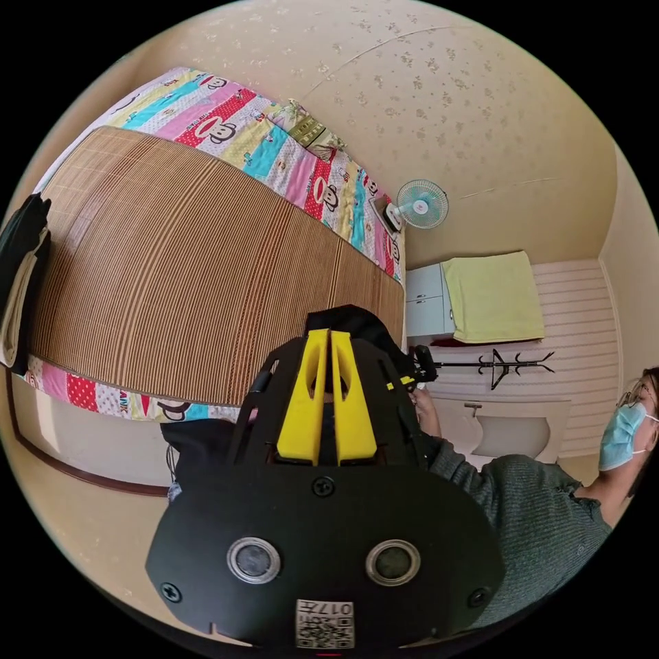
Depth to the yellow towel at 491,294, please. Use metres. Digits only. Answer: 1.47
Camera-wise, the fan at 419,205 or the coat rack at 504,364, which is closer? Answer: fan
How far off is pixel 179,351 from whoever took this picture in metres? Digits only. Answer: 0.38
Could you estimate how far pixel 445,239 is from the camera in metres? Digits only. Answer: 1.54
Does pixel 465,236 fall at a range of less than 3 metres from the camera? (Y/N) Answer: Y
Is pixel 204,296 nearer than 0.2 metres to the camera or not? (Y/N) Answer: N
